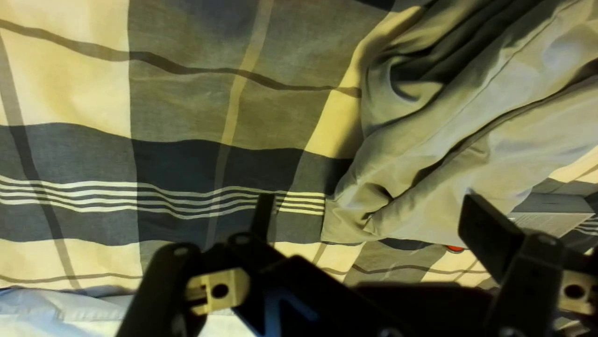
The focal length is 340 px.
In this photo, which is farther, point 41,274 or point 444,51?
point 41,274

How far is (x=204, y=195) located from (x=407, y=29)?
0.238 m

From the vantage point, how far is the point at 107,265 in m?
0.402

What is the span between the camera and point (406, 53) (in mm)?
251

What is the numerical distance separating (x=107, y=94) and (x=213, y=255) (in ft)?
0.631

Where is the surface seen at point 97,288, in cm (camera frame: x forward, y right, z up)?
(43.7, -26.0, -15.1)

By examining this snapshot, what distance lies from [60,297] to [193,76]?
365 millimetres

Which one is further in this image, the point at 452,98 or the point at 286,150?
the point at 286,150

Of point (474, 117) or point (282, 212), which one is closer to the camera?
point (474, 117)

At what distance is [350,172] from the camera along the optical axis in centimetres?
31.3

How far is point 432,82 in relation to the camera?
0.229 meters

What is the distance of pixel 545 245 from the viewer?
4.41 inches

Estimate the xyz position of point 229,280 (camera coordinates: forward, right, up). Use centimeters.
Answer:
(11.4, -2.4, -3.7)

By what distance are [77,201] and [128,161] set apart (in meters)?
0.073

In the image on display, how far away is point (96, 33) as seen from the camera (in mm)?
215

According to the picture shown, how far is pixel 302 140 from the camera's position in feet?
1.041

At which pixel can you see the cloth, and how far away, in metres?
[466,145], 0.288 metres

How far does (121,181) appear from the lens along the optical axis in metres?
0.312
